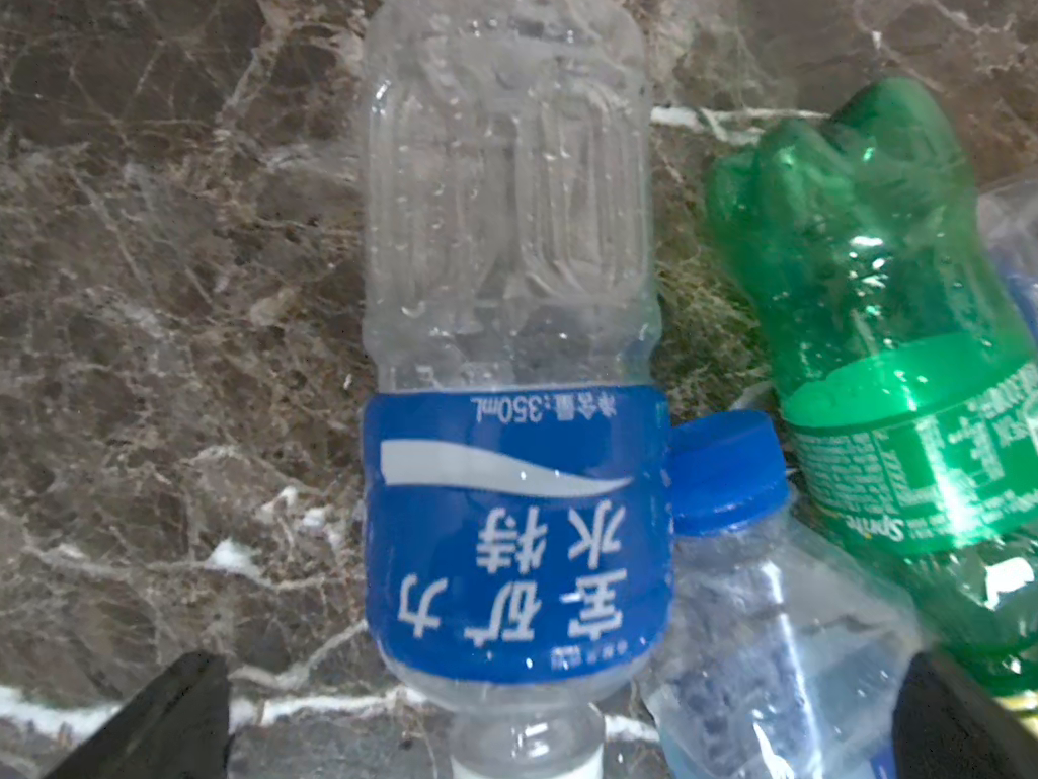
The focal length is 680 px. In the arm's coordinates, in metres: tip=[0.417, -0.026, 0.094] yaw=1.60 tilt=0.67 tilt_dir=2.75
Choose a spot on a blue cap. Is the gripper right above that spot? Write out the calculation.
Blue cap: pixel (725, 450)
Going straight down, the gripper lands at: (515, 653)
Offset right in the image ≈ 0.053 m
Offset up in the image ≈ 0.029 m
Image right, in the arm's axes = (cos(yaw), sin(yaw)) = (cos(1.60), sin(1.60)) = (-0.029, 1.000)
Image up, in the arm's axes = (-sin(yaw), cos(yaw)) = (-1.000, -0.029)
Move = offset right × image right + offset up × image up = 0.053 × (-0.029, 1.000) + 0.029 × (-1.000, -0.029) = (-0.031, 0.052) m
Target = tip + move = (0.417, -0.026) + (-0.031, 0.052) = (0.386, 0.026) m
Length of the move = √((-0.031)² + 0.052²) = 0.061 m
Lined up (within 0.02 m)? 0.061 ≥ 0.02, so no
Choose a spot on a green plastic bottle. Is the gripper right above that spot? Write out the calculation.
Green plastic bottle: pixel (942, 471)
Going straight down, the gripper lands at: (515, 653)
Offset right in the image ≈ 0.099 m
Offset up in the image ≈ 0.024 m
Image right, in the arm's axes = (cos(yaw), sin(yaw)) = (cos(1.60), sin(1.60)) = (-0.029, 1.000)
Image up, in the arm's axes = (-sin(yaw), cos(yaw)) = (-1.000, -0.029)
Move = offset right × image right + offset up × image up = 0.099 × (-0.029, 1.000) + 0.024 × (-1.000, -0.029) = (-0.027, 0.098) m
Target = tip + move = (0.417, -0.026) + (-0.027, 0.098) = (0.390, 0.072) m
Length of the move = √((-0.027)² + 0.098²) = 0.102 m
Lined up (within 0.02 m)? 0.102 ≥ 0.02, so no
